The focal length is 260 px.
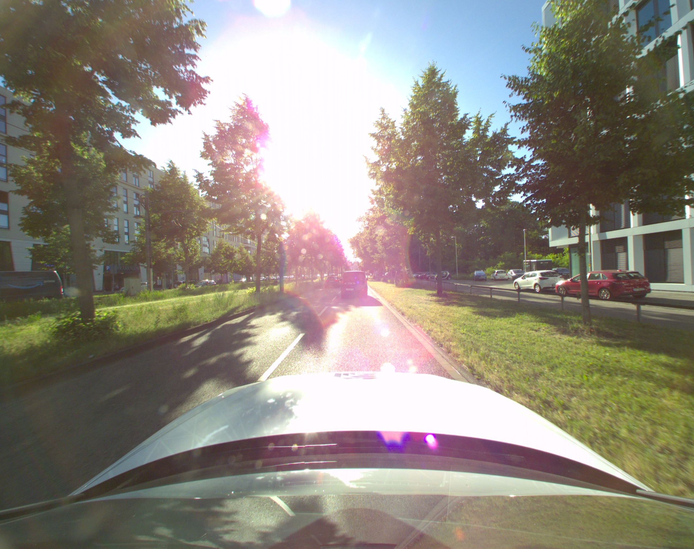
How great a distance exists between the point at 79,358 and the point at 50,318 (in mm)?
10146

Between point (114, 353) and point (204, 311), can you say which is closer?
point (114, 353)

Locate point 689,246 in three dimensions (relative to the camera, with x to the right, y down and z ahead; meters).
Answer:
(17.48, -1.35, 13.42)

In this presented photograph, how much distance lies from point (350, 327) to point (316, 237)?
28030mm

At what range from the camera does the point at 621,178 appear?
4630 millimetres

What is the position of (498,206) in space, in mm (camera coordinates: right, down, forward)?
(7974, -3575, 14074)

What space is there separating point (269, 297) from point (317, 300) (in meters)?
2.86

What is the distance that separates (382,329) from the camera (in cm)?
730

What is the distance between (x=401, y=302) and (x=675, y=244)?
15.5 meters

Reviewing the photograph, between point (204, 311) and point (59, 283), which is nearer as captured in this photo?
point (204, 311)

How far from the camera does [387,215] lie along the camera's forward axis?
12.6 metres

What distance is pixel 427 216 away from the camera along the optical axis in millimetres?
12373

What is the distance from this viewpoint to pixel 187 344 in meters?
6.02

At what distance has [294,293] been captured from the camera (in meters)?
19.6

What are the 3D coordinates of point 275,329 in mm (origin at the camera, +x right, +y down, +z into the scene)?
(-2204, 1605, 7459)

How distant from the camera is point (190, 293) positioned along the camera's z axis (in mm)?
24150

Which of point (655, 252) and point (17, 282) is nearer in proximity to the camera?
point (655, 252)

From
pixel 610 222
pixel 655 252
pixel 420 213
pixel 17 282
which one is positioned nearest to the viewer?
pixel 610 222

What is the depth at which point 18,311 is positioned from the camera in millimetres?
12245

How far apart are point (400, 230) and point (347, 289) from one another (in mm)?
10001

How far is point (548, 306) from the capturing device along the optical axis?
34.6ft

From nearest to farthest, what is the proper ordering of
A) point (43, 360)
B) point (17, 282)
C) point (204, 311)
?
point (43, 360) < point (204, 311) < point (17, 282)

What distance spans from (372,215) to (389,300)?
5.12 m
